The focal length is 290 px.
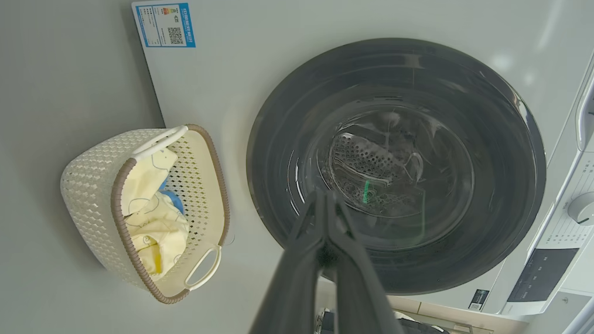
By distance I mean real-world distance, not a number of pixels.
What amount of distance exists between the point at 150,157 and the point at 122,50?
0.721ft

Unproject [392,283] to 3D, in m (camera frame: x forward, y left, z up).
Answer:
(0.551, -0.186, -0.228)

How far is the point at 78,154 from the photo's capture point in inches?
19.35

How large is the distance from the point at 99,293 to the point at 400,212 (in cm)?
58.5

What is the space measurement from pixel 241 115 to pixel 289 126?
3.47 inches

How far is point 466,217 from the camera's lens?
46.4cm

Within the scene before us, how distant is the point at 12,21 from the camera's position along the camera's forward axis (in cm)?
38.9

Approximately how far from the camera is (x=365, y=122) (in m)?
0.489

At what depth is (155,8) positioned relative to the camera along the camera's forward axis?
0.442 m

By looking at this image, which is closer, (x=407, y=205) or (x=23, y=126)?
(x=23, y=126)

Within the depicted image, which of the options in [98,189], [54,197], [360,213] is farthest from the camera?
[360,213]

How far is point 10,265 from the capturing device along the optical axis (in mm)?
422

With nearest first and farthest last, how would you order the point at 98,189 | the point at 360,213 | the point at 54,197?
1. the point at 98,189
2. the point at 54,197
3. the point at 360,213

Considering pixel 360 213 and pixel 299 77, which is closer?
pixel 299 77

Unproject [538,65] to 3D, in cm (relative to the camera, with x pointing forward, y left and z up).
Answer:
(33.6, -31.3, 13.2)

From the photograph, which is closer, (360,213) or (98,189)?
(98,189)

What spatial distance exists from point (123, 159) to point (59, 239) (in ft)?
0.703

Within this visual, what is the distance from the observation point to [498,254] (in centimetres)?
43.9

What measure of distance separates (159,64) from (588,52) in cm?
61.7

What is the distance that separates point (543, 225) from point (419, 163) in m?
0.223

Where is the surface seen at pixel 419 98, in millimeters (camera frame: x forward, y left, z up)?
(402, -178, 99)

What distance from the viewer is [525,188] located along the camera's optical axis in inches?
15.34

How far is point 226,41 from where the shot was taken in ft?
1.435
